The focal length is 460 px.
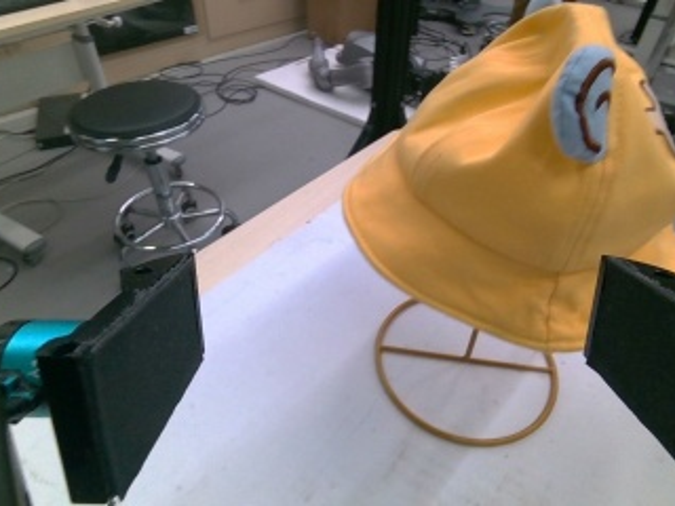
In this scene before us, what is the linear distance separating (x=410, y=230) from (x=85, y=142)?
102.5 cm

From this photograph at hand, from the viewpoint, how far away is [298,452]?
13.55 inches

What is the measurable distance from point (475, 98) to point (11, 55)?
69.38 inches

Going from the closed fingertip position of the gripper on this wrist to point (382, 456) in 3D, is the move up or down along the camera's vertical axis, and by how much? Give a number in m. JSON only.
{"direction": "down", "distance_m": 0.145}

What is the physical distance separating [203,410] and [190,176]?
4.999ft

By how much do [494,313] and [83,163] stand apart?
6.405ft

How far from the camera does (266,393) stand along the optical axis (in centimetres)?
38.1

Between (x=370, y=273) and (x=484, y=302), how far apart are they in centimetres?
25.6

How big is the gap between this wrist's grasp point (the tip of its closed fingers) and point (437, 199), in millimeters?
129

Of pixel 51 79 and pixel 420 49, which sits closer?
pixel 51 79

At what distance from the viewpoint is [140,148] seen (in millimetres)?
1049

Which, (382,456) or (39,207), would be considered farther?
(39,207)

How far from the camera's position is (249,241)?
539 millimetres

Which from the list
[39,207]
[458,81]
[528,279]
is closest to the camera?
[528,279]

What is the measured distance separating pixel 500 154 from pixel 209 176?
167.0cm

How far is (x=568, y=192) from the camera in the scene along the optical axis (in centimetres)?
19.5

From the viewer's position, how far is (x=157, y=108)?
1105 millimetres

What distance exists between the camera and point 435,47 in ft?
9.444

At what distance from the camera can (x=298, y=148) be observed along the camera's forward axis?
6.292 ft

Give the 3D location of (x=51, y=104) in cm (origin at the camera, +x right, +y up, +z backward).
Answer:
(-128.5, 67.0, -207.8)

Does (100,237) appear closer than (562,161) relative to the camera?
No

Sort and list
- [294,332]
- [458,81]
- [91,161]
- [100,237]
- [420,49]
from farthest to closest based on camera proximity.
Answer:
1. [420,49]
2. [91,161]
3. [100,237]
4. [294,332]
5. [458,81]

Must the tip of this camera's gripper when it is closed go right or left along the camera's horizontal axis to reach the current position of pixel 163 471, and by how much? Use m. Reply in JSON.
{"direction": "left", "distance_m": 0.138}

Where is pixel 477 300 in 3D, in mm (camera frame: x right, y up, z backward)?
(73, -24, -235)

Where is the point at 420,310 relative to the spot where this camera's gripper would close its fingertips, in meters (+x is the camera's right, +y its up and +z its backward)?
(0.070, -0.049, -0.334)

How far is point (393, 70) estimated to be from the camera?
1361 millimetres

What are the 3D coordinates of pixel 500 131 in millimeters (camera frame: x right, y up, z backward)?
(79, 59, -219)
